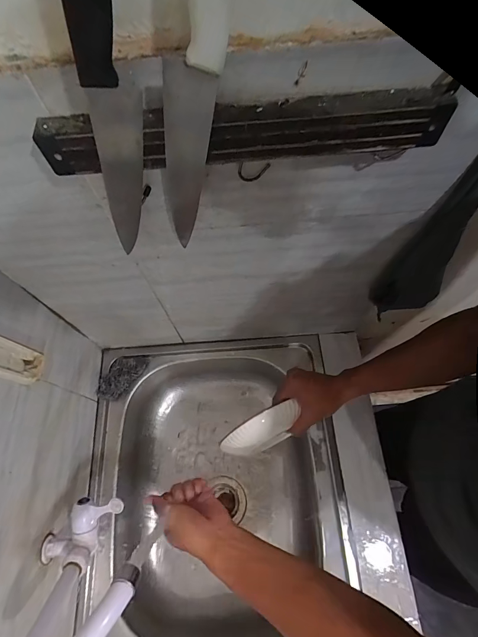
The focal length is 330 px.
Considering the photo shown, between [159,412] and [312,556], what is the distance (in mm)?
445

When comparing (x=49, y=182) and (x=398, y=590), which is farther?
(x=398, y=590)

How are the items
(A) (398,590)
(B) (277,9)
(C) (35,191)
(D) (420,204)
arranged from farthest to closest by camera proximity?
(A) (398,590) > (D) (420,204) > (C) (35,191) > (B) (277,9)

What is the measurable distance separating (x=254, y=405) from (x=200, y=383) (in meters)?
0.14

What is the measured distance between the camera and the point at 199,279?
0.52m

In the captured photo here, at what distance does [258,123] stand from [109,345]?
0.61 meters

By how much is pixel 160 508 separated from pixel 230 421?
0.34 m

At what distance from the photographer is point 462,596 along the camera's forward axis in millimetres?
615

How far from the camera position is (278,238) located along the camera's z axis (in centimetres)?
43.9

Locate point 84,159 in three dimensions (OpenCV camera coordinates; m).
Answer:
(-0.132, -0.136, 0.285)

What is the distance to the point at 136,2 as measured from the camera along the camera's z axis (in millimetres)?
216

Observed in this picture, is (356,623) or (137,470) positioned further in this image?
(137,470)

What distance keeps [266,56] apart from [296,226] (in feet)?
0.65

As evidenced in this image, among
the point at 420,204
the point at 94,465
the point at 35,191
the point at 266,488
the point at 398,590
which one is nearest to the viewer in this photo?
the point at 35,191

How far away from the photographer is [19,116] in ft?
0.89

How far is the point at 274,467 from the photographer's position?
2.551 feet

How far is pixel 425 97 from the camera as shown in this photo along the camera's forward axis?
0.866ft

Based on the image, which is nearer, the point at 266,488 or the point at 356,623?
the point at 356,623

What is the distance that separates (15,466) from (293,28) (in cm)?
58.6

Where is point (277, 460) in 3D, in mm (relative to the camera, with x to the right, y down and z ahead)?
(89, 332, 781)

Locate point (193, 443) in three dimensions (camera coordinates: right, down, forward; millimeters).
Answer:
(-111, 304, 811)

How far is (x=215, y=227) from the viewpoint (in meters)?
0.41

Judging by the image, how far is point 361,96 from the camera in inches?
10.56
